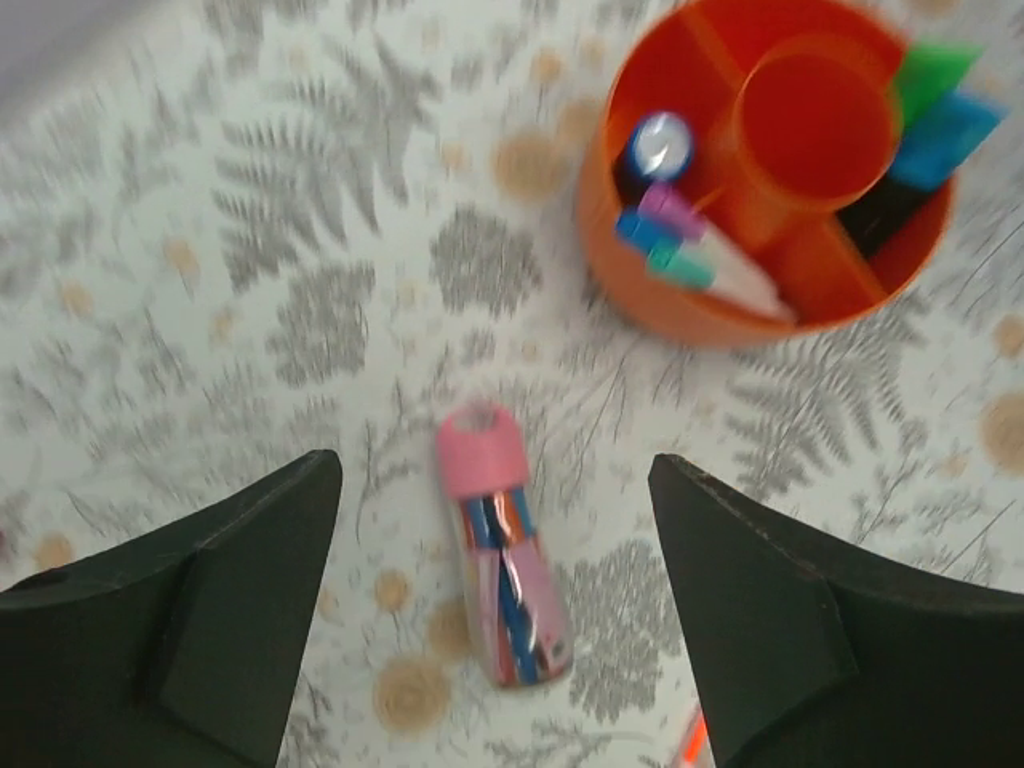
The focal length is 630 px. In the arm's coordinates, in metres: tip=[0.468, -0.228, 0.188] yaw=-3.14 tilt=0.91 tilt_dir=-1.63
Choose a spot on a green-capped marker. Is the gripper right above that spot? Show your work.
Green-capped marker: at (933, 71)
Going straight down, the gripper lands at: (470, 437)
Error right in the picture: about 0.175 m
Error up in the picture: about 0.146 m
Picture right, in the arm's axes = (cos(yaw), sin(yaw)) = (cos(-3.14), sin(-3.14)) = (-1.000, -0.002)
Picture up, in the arm's axes = (-sin(yaw), cos(yaw)) = (0.002, -1.000)
Move = error right * picture right + error up * picture up = 0.175 * (-1.000, -0.002) + 0.146 * (0.002, -1.000) = (-0.175, -0.146) m
New position = tip + move = (0.468, -0.228) + (-0.175, -0.146) = (0.293, -0.374) m
Length of the move = sqrt((-0.175)^2 + (-0.146)^2) = 0.228 m
Lined up (within 0.02 m)? 0.228 >= 0.02, so no
